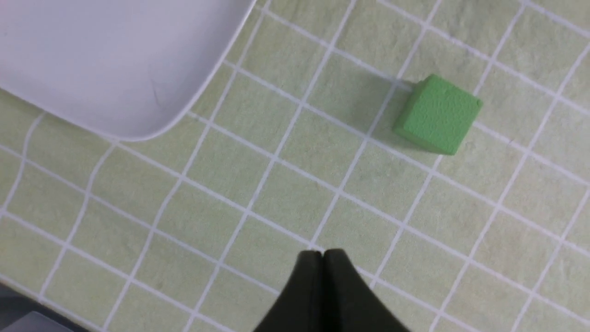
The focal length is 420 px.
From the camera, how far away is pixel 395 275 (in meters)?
0.280

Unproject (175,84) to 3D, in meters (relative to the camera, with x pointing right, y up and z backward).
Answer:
(-0.082, 0.057, -0.267)

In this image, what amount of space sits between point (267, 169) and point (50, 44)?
0.531 feet

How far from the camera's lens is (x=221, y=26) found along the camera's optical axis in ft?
0.871

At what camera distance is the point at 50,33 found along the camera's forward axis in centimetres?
27.2

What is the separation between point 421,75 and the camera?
0.274 meters

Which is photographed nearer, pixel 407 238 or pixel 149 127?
pixel 149 127

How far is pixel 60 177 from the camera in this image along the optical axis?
0.280 meters

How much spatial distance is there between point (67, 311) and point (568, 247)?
0.338 metres

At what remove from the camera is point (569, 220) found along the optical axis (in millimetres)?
277

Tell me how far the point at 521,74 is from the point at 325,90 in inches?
4.99

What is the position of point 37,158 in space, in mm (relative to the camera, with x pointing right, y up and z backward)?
(-177, 10, -279)

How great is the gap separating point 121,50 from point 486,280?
11.13 inches

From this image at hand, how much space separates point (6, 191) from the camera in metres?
0.280

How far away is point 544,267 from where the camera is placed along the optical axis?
10.96 inches

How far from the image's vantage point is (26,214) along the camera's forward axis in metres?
0.281

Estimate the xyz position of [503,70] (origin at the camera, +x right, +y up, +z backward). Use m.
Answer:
(0.129, 0.067, -0.273)

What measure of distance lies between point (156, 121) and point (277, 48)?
0.296ft

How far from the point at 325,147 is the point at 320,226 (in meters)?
0.053

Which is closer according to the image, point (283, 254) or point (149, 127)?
point (149, 127)
